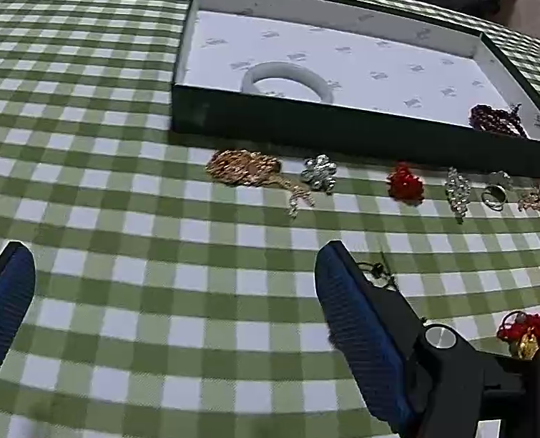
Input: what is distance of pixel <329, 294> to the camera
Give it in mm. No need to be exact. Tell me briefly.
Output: About 114mm from the camera.
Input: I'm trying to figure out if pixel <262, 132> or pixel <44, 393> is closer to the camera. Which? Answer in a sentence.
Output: The closer one is pixel <44, 393>.
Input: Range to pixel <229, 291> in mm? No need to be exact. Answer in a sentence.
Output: The depth is 206mm.
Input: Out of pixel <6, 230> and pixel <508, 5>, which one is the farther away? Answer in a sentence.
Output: My answer is pixel <508, 5>.
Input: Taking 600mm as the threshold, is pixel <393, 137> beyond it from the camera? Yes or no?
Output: no
